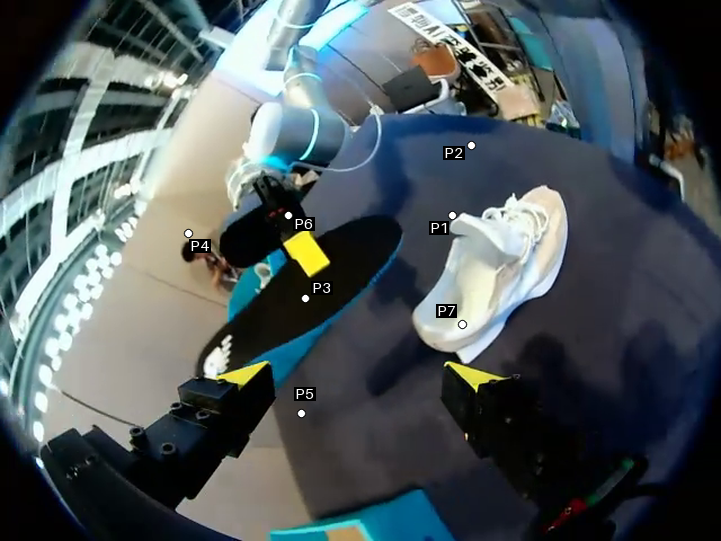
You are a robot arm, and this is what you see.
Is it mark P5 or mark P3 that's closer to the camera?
Mark P3.
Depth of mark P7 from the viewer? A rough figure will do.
Roughly 25 cm.
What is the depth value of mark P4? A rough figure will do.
Roughly 214 cm.
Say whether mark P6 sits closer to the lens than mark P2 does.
Yes.
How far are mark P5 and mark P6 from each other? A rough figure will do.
Roughly 49 cm.
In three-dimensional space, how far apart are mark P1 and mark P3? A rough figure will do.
Roughly 36 cm.
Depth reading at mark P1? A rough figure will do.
Roughly 43 cm.
